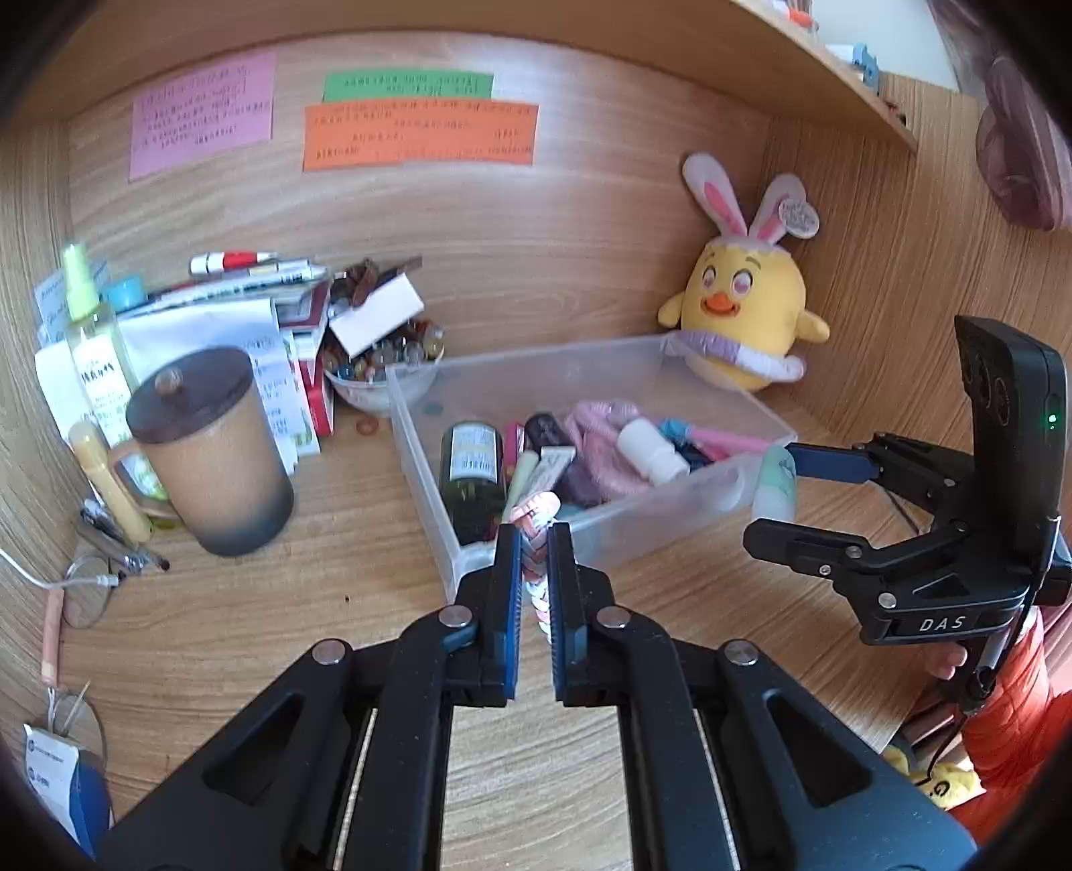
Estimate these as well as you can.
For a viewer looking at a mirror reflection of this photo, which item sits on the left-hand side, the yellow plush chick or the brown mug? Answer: the yellow plush chick
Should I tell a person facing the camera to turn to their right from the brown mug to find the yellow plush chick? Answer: no
